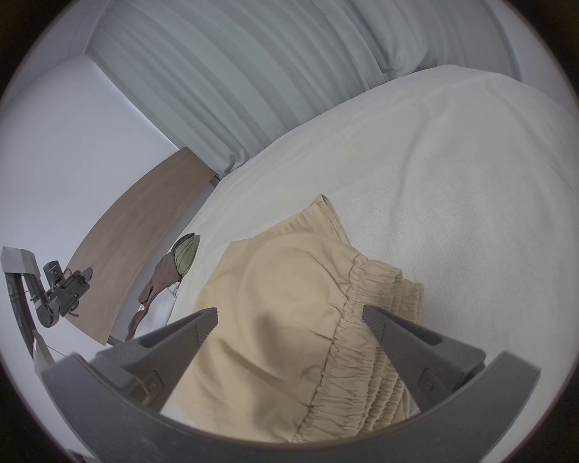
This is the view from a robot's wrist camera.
the point at (387, 220) depth (from camera) (cm) = 13
more distant: the point at (425, 258) or the point at (297, 152) = point at (297, 152)
depth to the point at (280, 301) (cm) = 13
